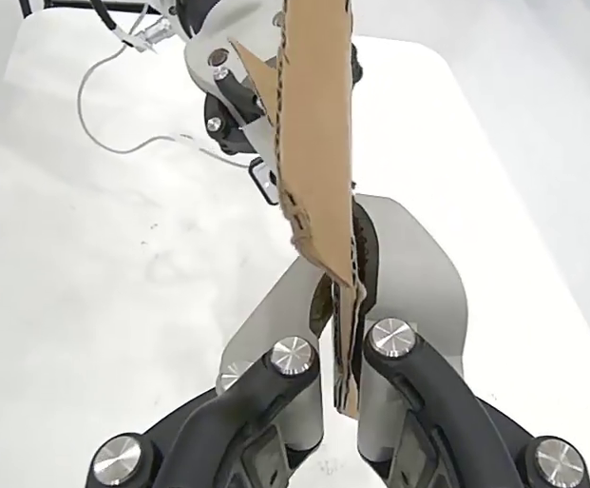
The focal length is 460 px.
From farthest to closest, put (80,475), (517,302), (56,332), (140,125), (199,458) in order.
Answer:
(140,125), (517,302), (56,332), (80,475), (199,458)

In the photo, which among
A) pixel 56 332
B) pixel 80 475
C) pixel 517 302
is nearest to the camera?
pixel 80 475

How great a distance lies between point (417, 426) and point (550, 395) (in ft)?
1.314

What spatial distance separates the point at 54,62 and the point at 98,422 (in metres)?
0.423

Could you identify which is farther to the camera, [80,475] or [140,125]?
[140,125]

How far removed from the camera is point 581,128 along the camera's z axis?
5.888 feet

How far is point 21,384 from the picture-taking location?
1.188 feet

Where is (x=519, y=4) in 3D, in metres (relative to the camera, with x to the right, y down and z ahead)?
(1.227, -1.341, 2.359)

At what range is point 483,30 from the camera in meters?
2.113

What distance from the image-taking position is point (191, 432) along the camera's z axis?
7.9cm

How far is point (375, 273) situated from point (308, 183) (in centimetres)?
3.3

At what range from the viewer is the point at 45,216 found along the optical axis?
0.446 metres

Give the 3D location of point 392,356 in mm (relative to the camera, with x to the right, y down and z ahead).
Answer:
(18, 22, 86)

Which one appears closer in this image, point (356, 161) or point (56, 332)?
point (56, 332)

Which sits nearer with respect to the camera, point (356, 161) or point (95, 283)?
point (95, 283)

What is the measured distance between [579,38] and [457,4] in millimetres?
744

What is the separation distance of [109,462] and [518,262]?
488mm

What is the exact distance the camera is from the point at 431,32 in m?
2.010

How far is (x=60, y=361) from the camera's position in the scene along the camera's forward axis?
1.228ft

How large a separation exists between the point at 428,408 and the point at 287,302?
4.3 centimetres

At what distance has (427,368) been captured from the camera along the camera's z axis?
0.083 meters

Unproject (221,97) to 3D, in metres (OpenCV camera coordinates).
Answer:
(-0.037, -0.069, 0.228)

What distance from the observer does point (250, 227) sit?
0.464m
